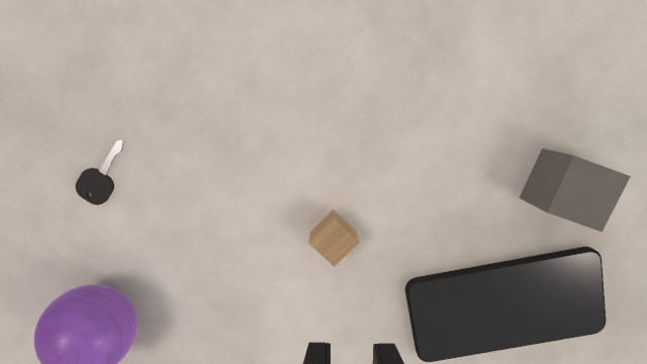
How far does the camera sit from the phone located at x=507, y=304? A rough figure will do. Answer: About 324 mm
how far away is the ball located at x=86, y=327 from the camera in this shot
A rough figure will do. Answer: About 277 mm
Depth estimate for the key located at x=98, y=179, please. A rough figure will do. Answer: About 312 mm
please estimate depth for the cube located at x=574, y=188
A rough figure will do. Answer: About 271 mm
What is the distance between the camera and the spot at pixel x=429, y=152? A rough figure will do. Answer: About 308 mm
Check: the block located at x=334, y=237 nearer than 200 mm to camera? True or false? Answer: False
please estimate depth for the spot at pixel x=293, y=86
A rough figure will do. Answer: About 300 mm
Distance of the spot at pixel x=80, y=26 from the lens? A rough figure will do. Answer: About 293 mm
